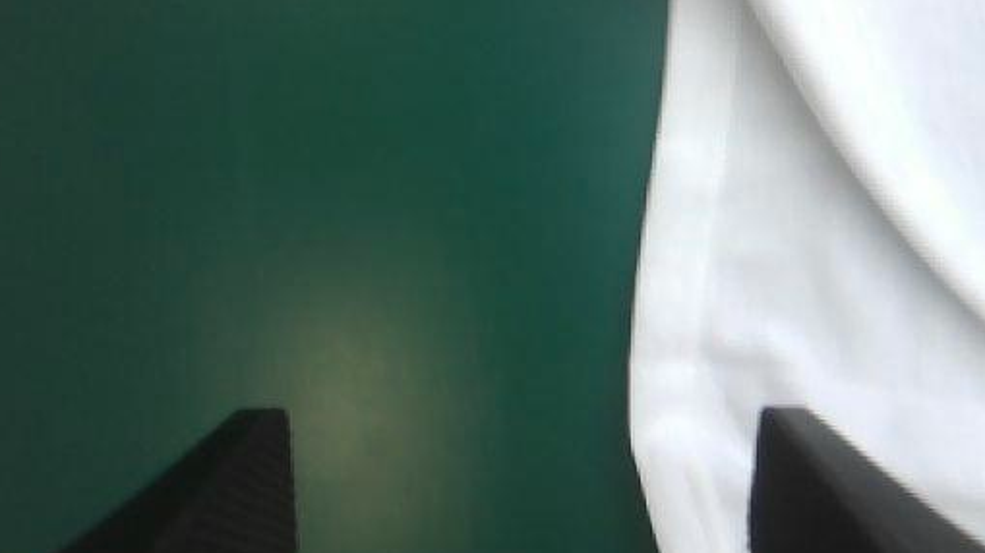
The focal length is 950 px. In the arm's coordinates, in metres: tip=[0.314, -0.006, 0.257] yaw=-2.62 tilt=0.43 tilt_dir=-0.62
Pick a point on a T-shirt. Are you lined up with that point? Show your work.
T-shirt: pixel (895, 232)
Where the gripper would land: (635, 335)
Offset right in the image ≈ 0.077 m
Offset up in the image ≈ 0.030 m
Image right, in the arm's axes = (cos(yaw), sin(yaw)) = (cos(-2.62), sin(-2.62)) = (-0.867, -0.498)
Image up, in the arm's axes = (-sin(yaw), cos(yaw)) = (0.498, -0.867)
Move = offset right × image right + offset up × image up = 0.077 × (-0.867, -0.498) + 0.030 × (0.498, -0.867) = (-0.052, -0.064) m
Goal = tip + move = (0.314, -0.006) + (-0.052, -0.064) = (0.262, -0.070) m
Distance to move = √((-0.052)² + (-0.064)²) = 0.082 m
Lined up (within 0.02 m)? 0.082 ≥ 0.02, so no
